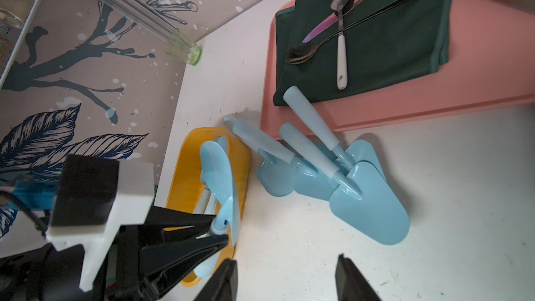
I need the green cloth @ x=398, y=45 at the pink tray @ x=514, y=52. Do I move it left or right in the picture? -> right
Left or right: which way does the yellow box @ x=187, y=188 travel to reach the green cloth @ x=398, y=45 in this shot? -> right
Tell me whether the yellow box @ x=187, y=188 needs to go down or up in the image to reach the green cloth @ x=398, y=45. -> up
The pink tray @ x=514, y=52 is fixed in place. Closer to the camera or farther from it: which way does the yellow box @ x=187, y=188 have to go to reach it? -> closer
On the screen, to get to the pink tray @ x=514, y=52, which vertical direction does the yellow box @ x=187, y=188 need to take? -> up
